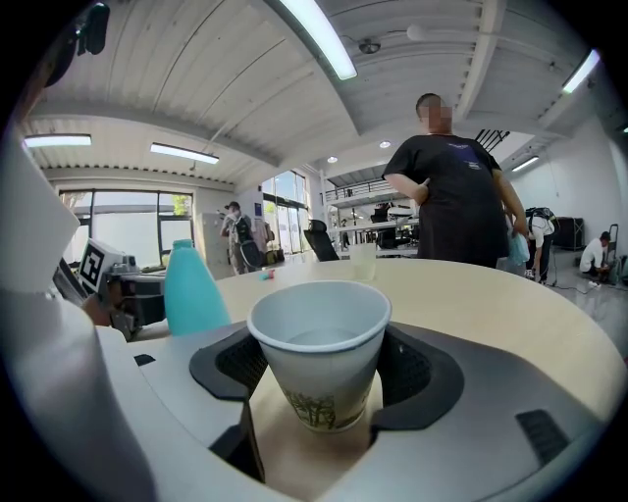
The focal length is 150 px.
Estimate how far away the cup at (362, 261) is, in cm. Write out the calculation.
Real size ≈ 6.7 cm
Endpoints: (350, 261), (375, 261)
Size in pixels = 375 - 350 = 25 px
Depth = focal length * real size / size in pixels = 150 * 6.7 / 25 = 40.2 cm
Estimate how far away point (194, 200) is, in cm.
314.7
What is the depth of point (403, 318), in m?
0.181
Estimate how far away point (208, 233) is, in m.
3.073
